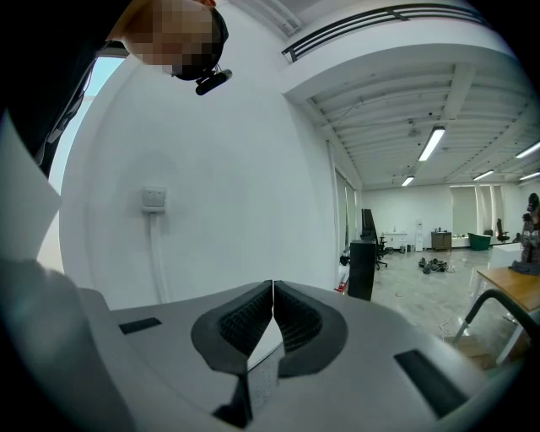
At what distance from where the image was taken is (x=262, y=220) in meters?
0.740

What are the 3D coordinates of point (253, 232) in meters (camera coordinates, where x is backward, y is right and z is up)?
(-0.689, -0.105, -0.076)

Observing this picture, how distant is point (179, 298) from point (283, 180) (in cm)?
89.2

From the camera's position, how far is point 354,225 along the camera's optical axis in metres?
4.305

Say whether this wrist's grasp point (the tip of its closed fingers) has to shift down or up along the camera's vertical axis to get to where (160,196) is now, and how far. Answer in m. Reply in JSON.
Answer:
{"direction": "up", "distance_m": 0.132}

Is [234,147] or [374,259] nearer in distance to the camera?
[234,147]

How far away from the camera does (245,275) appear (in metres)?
0.632

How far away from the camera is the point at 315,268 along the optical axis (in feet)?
4.066

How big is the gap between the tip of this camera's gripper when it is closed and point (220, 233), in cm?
50.2

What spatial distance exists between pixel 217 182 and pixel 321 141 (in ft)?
5.628

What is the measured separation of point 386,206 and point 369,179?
138.6 centimetres

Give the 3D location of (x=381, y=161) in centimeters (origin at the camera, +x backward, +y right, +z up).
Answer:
(-254.9, 282.1, 148.1)

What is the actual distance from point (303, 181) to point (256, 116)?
0.652 metres

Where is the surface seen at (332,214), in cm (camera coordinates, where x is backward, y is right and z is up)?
(-170.2, 84.6, 5.5)

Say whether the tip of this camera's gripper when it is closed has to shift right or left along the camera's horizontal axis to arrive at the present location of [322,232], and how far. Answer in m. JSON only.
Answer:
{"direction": "right", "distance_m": 0.574}

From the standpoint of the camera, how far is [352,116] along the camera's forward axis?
54.20 inches

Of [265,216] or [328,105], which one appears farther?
[328,105]

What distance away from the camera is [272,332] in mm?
741

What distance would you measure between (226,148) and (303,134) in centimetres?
97.4

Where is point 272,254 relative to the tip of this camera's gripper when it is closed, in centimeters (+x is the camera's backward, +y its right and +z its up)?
(-68.4, 0.8, -17.4)

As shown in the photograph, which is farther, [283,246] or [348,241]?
[348,241]

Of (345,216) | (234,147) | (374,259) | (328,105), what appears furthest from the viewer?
(345,216)

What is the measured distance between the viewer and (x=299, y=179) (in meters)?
1.064

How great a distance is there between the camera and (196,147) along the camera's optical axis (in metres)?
0.467

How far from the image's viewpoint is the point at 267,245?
0.761m

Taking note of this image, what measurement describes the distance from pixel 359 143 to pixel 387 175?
8.494 feet

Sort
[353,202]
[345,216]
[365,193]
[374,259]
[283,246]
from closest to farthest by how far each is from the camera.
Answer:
[283,246] < [374,259] < [345,216] < [353,202] < [365,193]
